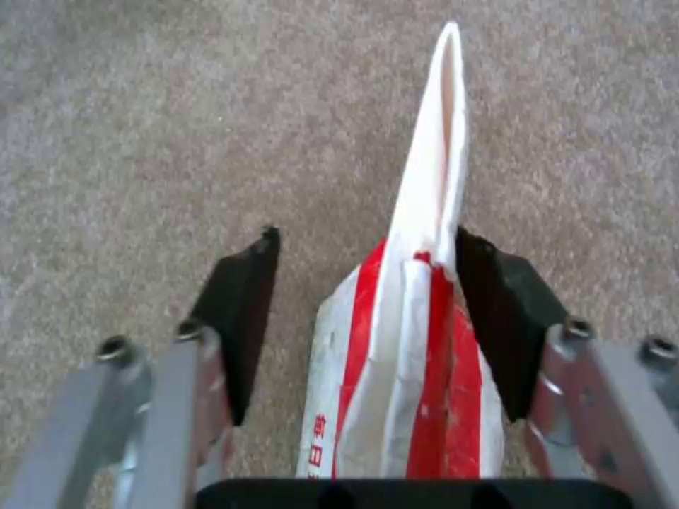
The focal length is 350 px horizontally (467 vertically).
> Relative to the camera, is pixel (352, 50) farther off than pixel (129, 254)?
Yes
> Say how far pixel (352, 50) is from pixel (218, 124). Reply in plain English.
I'd say 8.3 cm.
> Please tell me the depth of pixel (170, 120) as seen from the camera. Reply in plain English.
Roughly 19.0 cm.
